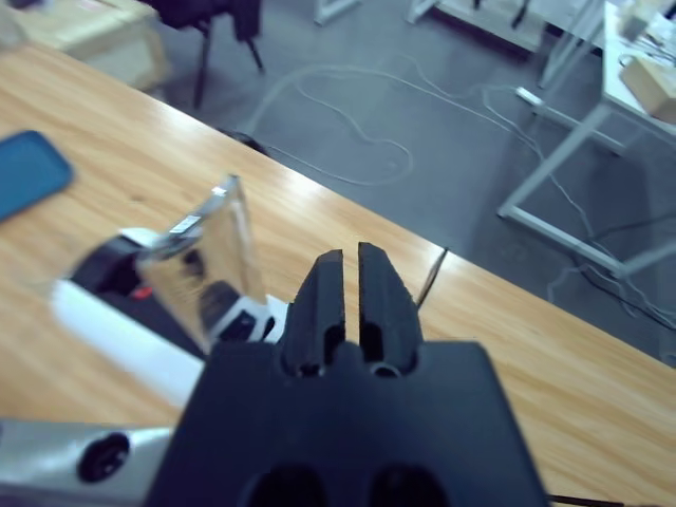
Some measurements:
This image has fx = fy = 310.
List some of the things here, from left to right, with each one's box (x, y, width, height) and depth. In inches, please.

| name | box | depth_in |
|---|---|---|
| blue smartphone | [0, 131, 74, 90] | 19.8 |
| white desk | [497, 2, 179, 276] | 42.7 |
| cardboard box | [621, 57, 55, 68] | 41.3 |

